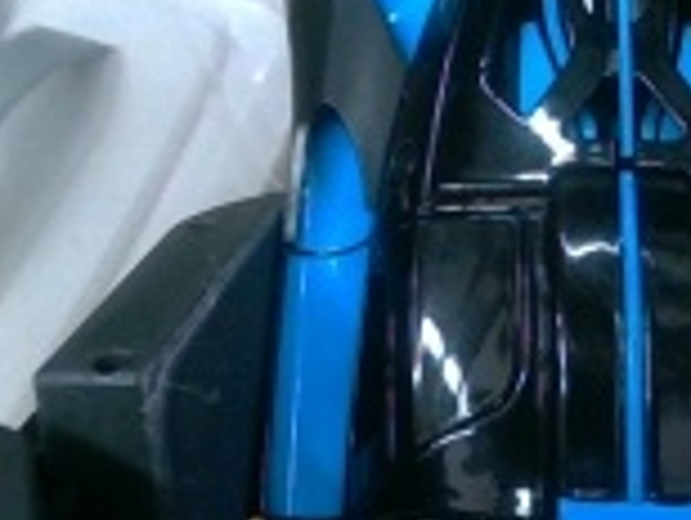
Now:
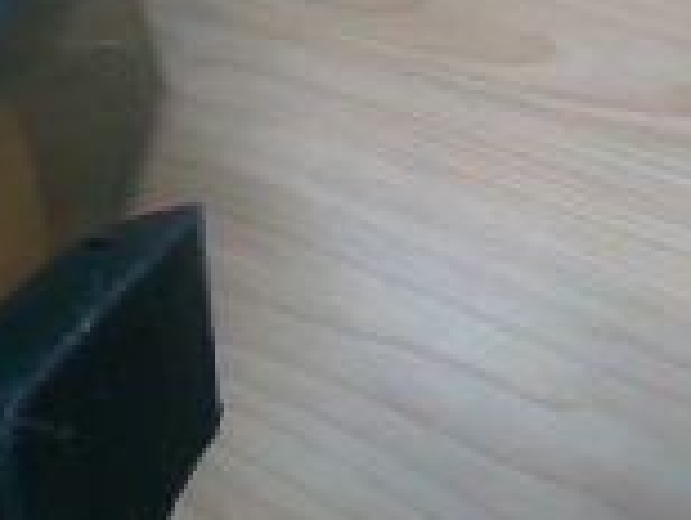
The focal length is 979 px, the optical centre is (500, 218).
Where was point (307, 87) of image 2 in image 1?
out of view
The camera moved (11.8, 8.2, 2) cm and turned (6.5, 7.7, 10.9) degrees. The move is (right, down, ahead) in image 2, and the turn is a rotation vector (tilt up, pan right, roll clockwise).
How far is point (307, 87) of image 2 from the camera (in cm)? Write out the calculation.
Match in image 1: out of view, so can't triangulate
Depth ≈ 26.5 cm
